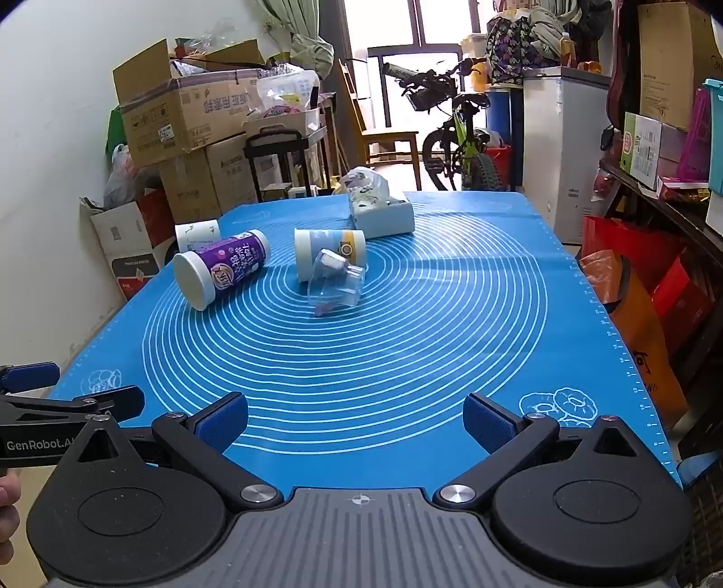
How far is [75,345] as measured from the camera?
994 millimetres

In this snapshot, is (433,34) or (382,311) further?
(433,34)

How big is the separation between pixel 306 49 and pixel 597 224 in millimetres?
1637

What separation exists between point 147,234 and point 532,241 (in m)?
1.14

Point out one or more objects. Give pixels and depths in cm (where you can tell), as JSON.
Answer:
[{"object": "white cup", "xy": [198, 235], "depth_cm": 53.0}, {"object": "tissue box", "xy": [384, 213], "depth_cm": 48.8}, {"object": "clear plastic cup", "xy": [337, 287]}, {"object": "purple-labelled cup", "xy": [222, 269], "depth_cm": 39.1}]

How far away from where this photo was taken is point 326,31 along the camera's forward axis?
167.0cm

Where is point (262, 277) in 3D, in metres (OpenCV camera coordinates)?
(-0.138, -0.057, 0.460)

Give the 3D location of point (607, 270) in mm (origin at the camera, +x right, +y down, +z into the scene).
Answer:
(559, -106, 612)

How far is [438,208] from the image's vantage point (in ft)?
1.93

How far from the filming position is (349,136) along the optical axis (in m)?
1.92

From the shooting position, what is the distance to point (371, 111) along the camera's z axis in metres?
2.44

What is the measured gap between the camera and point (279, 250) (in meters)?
0.52

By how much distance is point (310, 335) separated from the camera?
1.129 feet

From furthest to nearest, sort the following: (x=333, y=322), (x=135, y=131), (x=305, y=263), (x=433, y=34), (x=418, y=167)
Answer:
(x=433, y=34) > (x=418, y=167) > (x=135, y=131) > (x=305, y=263) > (x=333, y=322)

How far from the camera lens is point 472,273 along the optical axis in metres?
0.40

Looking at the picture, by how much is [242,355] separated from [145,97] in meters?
0.89

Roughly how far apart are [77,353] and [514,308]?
148.0 cm

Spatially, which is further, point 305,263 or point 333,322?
point 305,263
